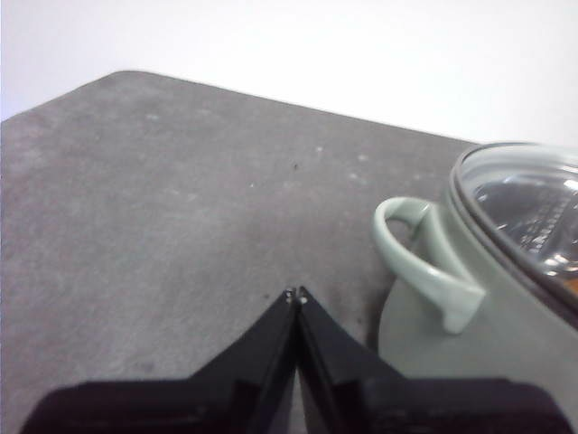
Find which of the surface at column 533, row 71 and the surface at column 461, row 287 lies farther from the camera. the surface at column 533, row 71
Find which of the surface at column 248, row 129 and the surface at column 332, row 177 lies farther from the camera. the surface at column 248, row 129
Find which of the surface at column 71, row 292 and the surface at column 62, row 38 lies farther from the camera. the surface at column 62, row 38
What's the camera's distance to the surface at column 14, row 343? 25 cm
